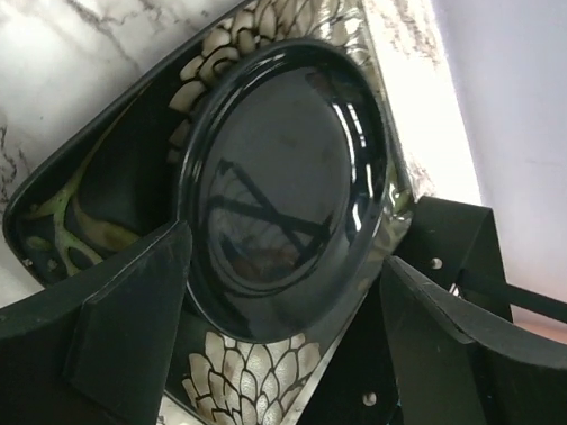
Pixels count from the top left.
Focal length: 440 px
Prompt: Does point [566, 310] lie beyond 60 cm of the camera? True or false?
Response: False.

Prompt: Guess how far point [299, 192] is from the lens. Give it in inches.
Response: The depth is 9.0 in.

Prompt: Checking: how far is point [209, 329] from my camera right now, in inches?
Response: About 8.5 in from the camera.

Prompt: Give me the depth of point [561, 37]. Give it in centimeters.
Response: Looks like 30.1 cm.

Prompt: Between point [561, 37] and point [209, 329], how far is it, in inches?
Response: Roughly 12.1 in.

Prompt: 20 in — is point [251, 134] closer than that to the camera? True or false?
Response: True.

